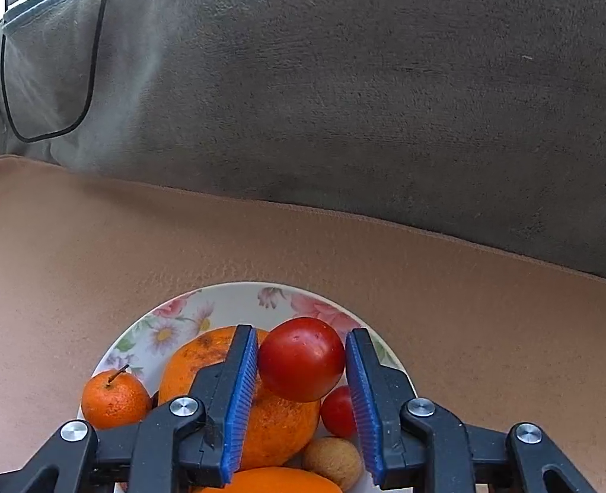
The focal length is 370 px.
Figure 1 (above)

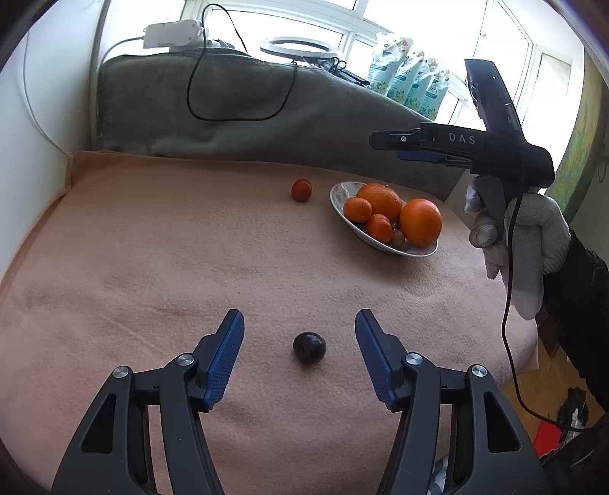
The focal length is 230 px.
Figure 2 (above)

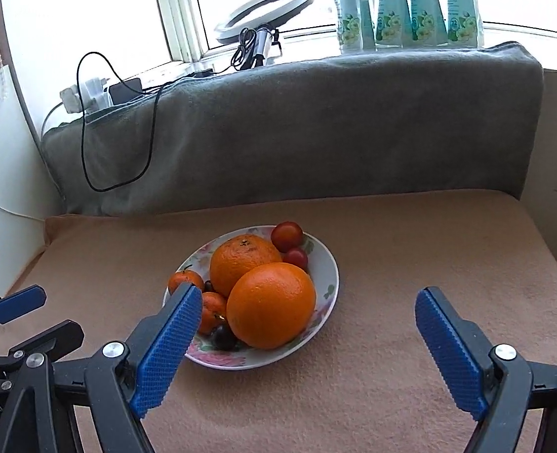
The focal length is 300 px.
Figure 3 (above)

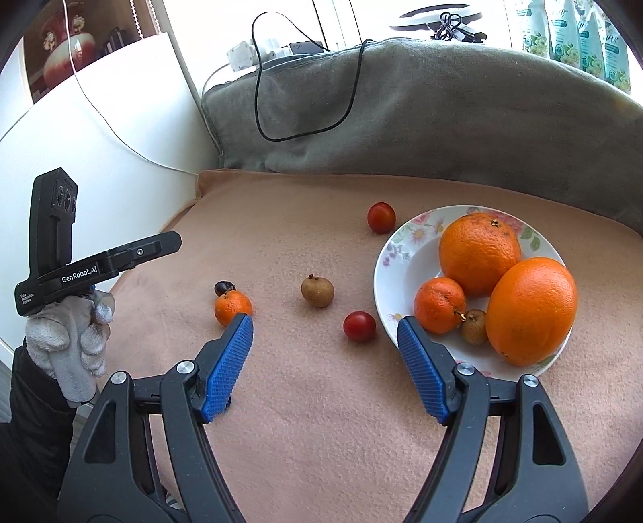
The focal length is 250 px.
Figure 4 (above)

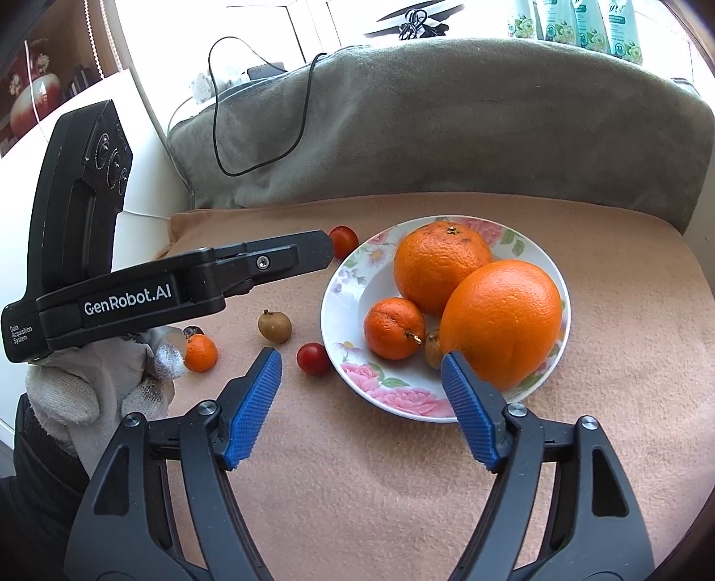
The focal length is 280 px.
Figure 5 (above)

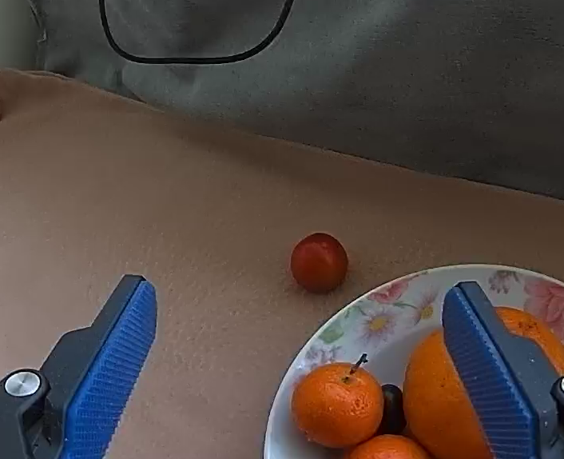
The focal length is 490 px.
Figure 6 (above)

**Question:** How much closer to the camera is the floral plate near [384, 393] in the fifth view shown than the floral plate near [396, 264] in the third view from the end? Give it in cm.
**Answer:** 5.6 cm

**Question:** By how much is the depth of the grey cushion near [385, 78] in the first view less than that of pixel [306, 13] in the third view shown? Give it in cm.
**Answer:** 74.4 cm

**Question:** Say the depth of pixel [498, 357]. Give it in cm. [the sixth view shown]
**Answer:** about 8.5 cm

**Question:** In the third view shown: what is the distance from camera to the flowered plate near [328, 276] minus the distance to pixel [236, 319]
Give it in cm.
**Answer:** about 5.7 cm

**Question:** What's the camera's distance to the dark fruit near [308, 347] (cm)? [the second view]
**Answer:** about 15.8 cm

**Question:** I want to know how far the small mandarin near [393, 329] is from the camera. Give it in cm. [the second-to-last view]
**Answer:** about 16.5 cm

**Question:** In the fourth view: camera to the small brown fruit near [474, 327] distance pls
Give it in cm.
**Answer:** about 14.4 cm

